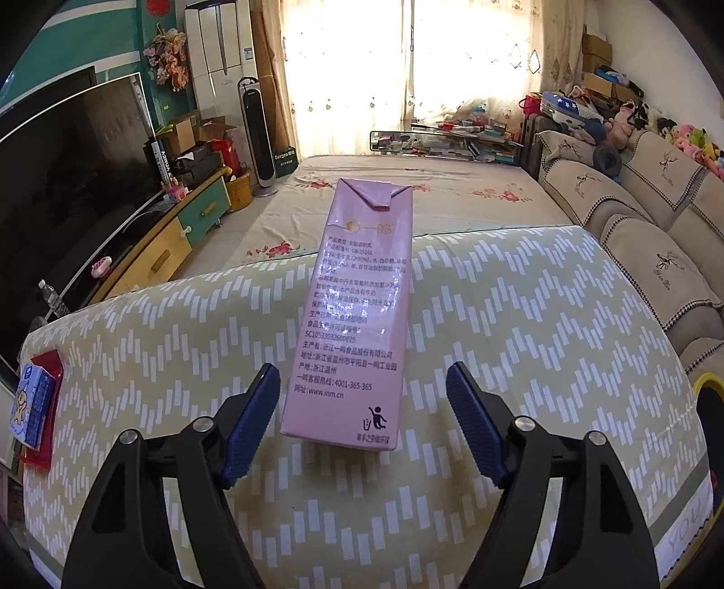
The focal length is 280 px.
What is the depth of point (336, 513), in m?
0.095
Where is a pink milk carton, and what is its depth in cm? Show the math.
Pixel: (358, 308)
Edges: (304, 309), (407, 319)
Size in pixels = sqrt((407 - 304)^2 + (319 - 309)^2) = 103 px
True size ≈ 3.7 cm
Distance = focal length * true size / size in pixels = 280 * 3.7 / 103 = 10.1 cm
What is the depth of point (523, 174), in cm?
171.2
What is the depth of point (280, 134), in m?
2.063
